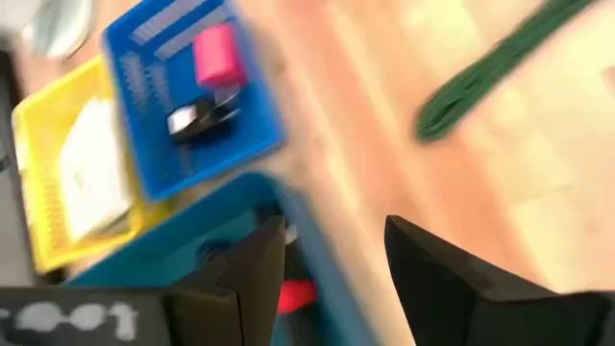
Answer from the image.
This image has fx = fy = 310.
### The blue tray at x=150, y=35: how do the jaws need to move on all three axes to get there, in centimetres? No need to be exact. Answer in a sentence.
Shift 15 centimetres to the left, 8 centimetres up and 19 centimetres forward.

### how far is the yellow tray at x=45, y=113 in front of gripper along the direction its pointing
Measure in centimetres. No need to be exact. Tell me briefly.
19 centimetres along the approach axis.

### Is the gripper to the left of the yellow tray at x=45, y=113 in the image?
no

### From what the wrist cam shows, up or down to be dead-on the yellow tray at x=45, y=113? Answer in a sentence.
Move the hand up.

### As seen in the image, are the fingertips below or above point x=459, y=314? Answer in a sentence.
The fingertips appear above point x=459, y=314 in the image.

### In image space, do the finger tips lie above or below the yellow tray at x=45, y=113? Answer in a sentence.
The finger tips appear below the yellow tray at x=45, y=113 in the image.

